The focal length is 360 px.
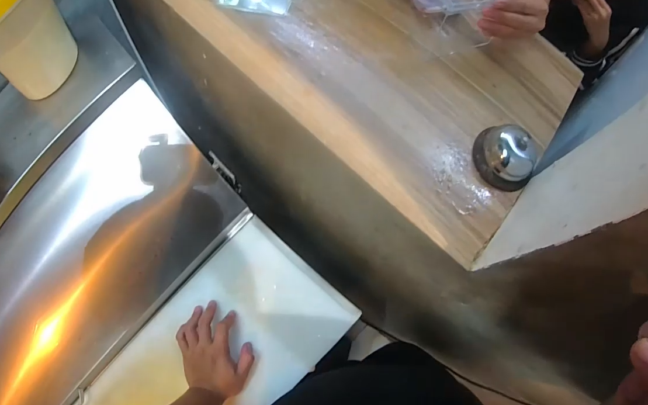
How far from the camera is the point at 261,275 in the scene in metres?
0.66

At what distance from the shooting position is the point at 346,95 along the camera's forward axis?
0.41 m

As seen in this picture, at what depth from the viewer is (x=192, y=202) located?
60.2 centimetres

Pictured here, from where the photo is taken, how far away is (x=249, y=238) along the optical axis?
68.0 cm

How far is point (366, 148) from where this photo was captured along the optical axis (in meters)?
0.39

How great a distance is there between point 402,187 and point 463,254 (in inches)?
3.85

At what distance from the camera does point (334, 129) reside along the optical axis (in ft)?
1.29

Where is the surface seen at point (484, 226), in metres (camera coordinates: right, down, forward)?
(0.175, 0.029, 0.368)

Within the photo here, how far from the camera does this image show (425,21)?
0.44 m

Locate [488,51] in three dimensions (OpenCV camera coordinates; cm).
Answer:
(23.1, -21.1, 43.7)

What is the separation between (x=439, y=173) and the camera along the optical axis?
1.257 ft

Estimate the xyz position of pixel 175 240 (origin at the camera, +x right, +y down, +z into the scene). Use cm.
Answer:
(-27.2, 7.3, 61.8)

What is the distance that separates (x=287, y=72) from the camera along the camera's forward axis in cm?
41.1
